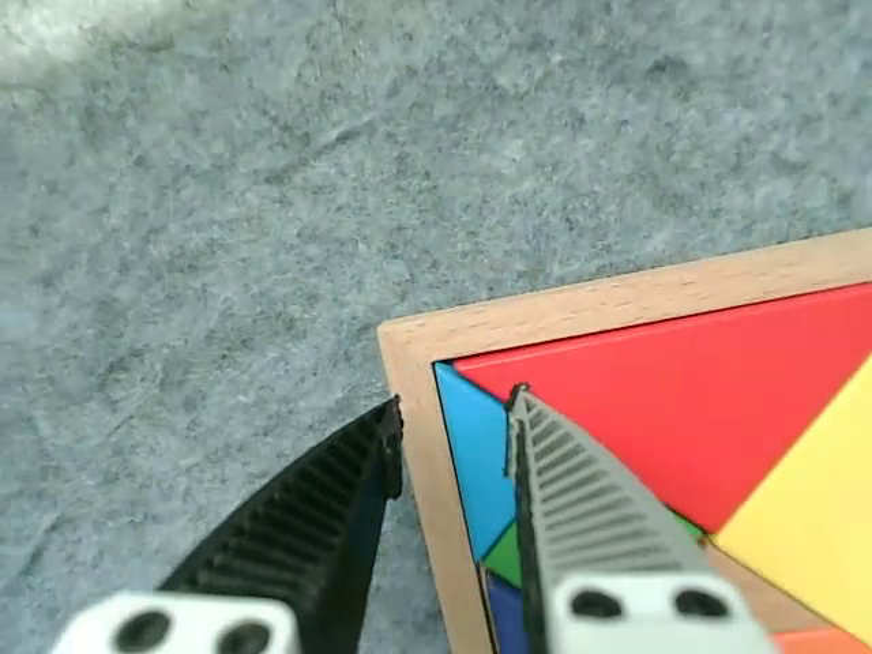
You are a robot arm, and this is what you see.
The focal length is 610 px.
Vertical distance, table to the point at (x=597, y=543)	5.6 cm
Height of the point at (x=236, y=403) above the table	0.0 cm
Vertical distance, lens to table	13.6 cm
